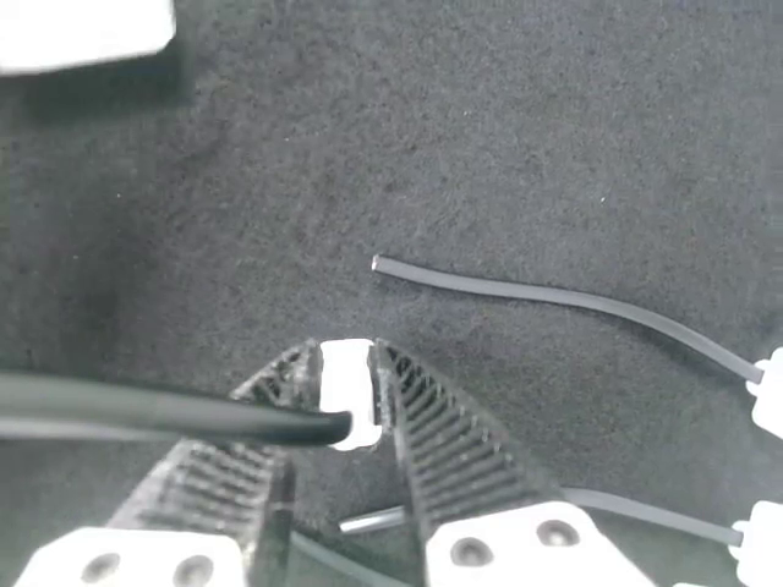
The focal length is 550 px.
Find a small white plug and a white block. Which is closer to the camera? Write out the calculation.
Small white plug: at (346, 394), depth ~ 11.8 cm
White block: at (85, 33), depth ~ 15.3 cm
Comparison: 11.8 < 15.3
Closer to the camera: small white plug
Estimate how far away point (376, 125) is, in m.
0.167
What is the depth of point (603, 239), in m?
0.175
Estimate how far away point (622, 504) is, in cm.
17.2
